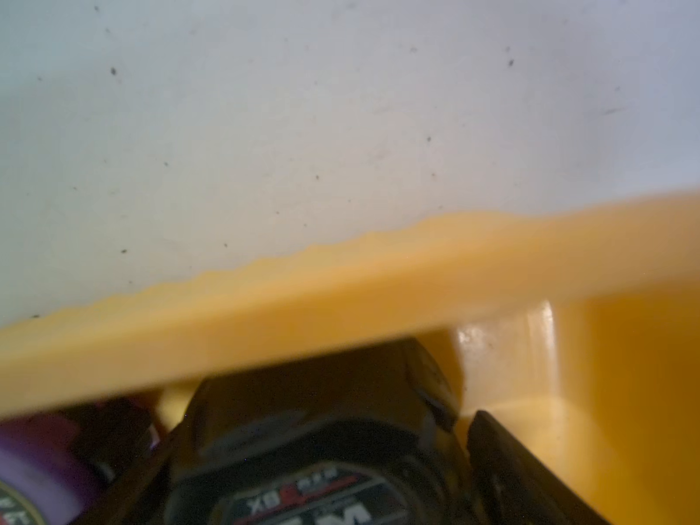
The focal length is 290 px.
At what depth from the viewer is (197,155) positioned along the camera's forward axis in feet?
0.270

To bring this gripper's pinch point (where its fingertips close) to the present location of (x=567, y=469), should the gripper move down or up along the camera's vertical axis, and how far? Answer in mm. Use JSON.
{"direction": "down", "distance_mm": 18}

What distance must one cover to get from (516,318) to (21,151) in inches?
6.14

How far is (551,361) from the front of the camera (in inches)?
3.87

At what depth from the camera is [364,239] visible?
3.48 inches

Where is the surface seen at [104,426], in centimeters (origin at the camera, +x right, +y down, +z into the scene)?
(-7.6, 4.7, 8.9)

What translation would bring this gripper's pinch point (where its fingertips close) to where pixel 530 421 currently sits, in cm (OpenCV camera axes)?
(6.5, 0.2, 0.9)

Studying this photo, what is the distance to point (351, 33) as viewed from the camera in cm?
7.4

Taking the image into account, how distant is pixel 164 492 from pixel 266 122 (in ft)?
0.296

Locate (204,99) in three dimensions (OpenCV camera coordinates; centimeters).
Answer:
(-4.0, -4.2, 7.8)

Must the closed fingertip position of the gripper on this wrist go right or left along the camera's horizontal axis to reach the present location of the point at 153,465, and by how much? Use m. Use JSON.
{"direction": "left", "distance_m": 0.044}

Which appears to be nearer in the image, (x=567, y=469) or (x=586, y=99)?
(x=586, y=99)

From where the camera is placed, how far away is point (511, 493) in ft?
0.248

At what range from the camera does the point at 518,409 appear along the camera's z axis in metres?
0.104

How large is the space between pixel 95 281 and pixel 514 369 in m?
0.140

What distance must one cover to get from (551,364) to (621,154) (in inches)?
2.42

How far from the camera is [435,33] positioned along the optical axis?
74 millimetres

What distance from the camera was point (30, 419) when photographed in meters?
0.077

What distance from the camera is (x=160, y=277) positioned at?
9.2cm

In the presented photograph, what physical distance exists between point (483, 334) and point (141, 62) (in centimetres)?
12.3

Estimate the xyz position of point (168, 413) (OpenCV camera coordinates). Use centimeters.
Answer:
(-6.5, 5.0, 10.3)

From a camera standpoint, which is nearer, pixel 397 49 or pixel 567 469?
pixel 397 49

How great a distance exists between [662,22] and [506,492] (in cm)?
11.7

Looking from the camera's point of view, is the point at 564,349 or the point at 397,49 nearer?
the point at 397,49

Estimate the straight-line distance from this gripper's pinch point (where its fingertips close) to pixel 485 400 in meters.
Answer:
0.050
